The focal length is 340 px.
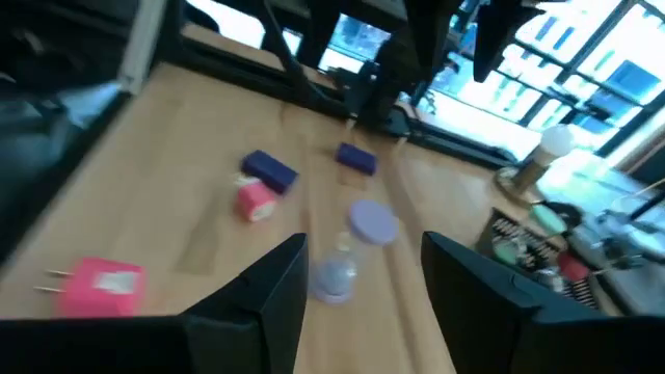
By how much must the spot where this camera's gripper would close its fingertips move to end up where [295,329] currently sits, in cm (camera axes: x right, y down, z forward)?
(-2.2, 1.8, -2.4)

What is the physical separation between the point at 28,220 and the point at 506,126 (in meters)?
4.217

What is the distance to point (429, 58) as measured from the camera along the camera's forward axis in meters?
0.296

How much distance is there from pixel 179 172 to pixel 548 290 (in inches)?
14.27

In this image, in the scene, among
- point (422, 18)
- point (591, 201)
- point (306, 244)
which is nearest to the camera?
point (306, 244)

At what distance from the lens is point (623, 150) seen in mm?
3997

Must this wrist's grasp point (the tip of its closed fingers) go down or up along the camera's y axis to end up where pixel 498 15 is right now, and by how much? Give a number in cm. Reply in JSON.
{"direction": "up", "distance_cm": 18.3}

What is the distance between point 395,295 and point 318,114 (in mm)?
343

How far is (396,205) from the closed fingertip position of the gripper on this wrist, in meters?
0.379

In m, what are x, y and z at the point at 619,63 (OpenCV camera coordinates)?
(2.963, -1.294, 3.511)

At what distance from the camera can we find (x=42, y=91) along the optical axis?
359 millimetres

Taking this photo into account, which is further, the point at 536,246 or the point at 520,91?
the point at 520,91

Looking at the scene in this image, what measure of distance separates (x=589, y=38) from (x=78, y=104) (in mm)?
4407

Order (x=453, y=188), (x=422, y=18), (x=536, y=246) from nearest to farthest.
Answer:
1. (x=422, y=18)
2. (x=536, y=246)
3. (x=453, y=188)

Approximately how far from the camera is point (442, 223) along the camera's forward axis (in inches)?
19.40

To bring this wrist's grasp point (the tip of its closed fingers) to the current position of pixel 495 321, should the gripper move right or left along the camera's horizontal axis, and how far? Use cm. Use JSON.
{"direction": "right", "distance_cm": 2.0}

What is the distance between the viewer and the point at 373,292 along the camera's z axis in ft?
1.140

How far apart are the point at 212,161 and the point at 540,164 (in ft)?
1.865

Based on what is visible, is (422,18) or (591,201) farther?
(591,201)

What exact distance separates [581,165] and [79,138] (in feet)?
15.339

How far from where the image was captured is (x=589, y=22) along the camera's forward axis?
333.7 cm

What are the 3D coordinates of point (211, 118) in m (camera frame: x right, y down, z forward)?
(-0.172, -0.090, 0.449)

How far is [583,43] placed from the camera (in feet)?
11.251

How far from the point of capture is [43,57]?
39.9cm

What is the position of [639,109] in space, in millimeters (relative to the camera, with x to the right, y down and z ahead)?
(3372, -861, 3733)

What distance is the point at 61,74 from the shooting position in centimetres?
39.1

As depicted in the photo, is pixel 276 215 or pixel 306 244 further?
pixel 276 215
